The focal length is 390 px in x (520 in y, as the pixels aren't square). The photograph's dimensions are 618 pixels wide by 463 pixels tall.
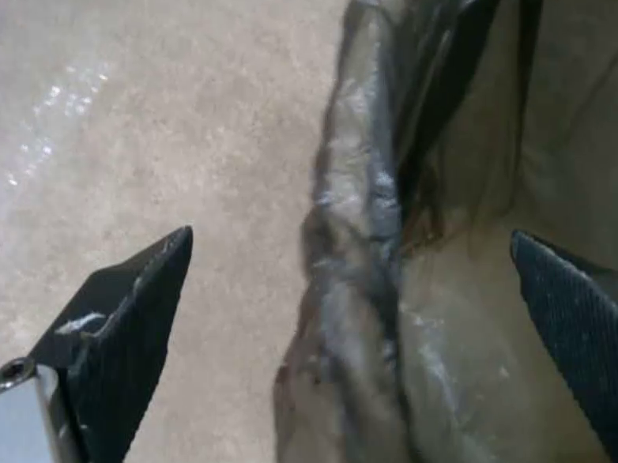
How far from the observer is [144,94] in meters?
0.39

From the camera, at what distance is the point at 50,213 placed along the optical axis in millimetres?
335

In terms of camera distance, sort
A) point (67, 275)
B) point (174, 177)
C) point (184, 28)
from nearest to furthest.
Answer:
1. point (67, 275)
2. point (174, 177)
3. point (184, 28)

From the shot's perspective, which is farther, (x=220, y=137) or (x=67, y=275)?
(x=220, y=137)

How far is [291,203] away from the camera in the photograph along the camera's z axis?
1.238ft

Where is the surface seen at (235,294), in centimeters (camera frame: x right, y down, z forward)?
(-6.2, 4.0, 33.2)

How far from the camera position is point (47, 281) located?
314mm

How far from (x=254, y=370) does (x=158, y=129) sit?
204 millimetres

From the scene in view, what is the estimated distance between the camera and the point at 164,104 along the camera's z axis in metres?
0.39

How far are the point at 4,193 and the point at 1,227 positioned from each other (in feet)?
0.08

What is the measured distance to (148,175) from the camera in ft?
1.20

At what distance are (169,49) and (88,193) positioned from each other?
0.15 meters

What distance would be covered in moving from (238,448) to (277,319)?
0.08 m

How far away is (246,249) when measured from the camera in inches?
13.90

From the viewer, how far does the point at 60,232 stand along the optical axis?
331mm

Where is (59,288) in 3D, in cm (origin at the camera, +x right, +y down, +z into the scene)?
(-20.3, 3.5, 31.4)
